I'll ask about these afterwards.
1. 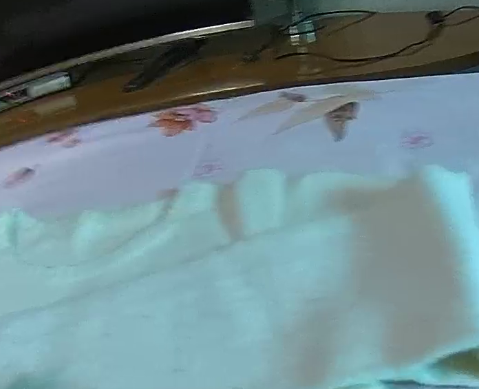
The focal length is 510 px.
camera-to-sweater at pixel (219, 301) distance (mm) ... 252
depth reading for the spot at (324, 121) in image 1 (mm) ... 413
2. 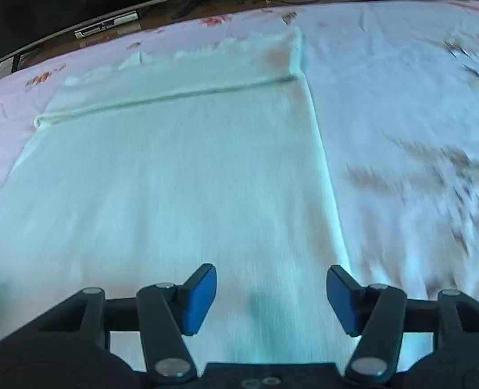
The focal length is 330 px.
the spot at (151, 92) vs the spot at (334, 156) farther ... spot at (151, 92)
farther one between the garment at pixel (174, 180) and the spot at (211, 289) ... garment at pixel (174, 180)
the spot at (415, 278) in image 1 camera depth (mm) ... 227
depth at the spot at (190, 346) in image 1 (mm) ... 229
